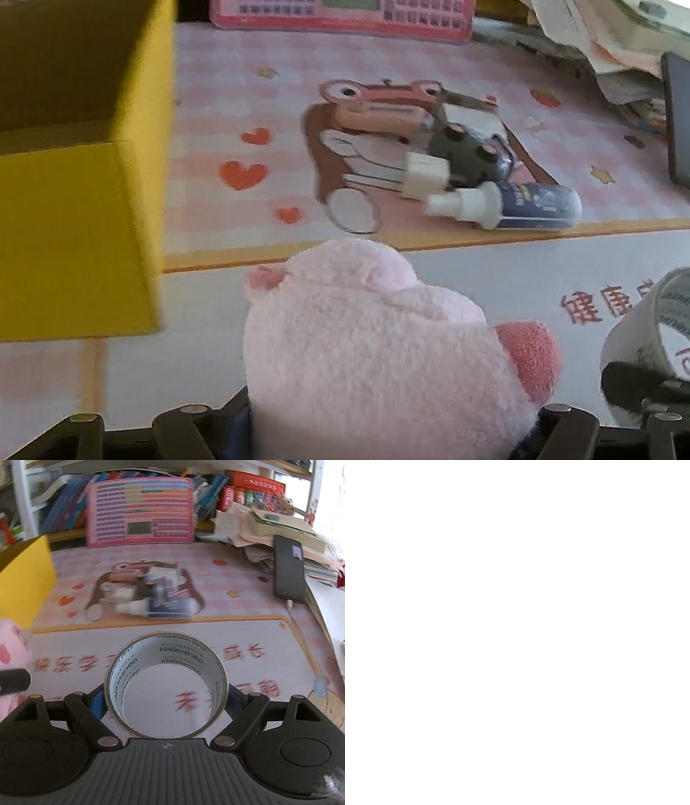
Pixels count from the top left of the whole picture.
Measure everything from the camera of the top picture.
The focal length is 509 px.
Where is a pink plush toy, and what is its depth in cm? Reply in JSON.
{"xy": [377, 378], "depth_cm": 10.2}
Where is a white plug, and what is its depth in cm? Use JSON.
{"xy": [425, 174], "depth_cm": 33.9}
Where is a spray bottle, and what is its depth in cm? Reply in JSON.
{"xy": [513, 205], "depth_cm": 33.0}
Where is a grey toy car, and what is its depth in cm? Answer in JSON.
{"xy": [465, 144], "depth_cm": 35.3}
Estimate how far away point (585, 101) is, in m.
0.556
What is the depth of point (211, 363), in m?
0.240
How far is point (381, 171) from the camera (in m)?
0.372
